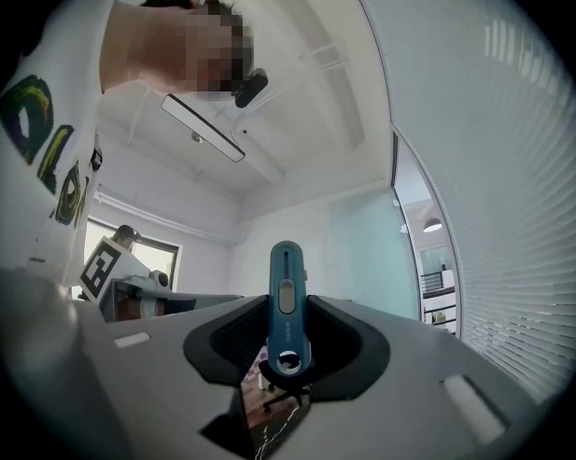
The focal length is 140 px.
| the surface at (196,230) depth from viewpoint (meters) | 2.19 |
| excess range of the surface at (243,241) relative to the surface at (346,168) (meters) | 0.73 |
| sensor-to-surface at (253,289) distance (meters) | 2.30 |
| sensor-to-surface at (178,211) distance (meters) | 2.11 |
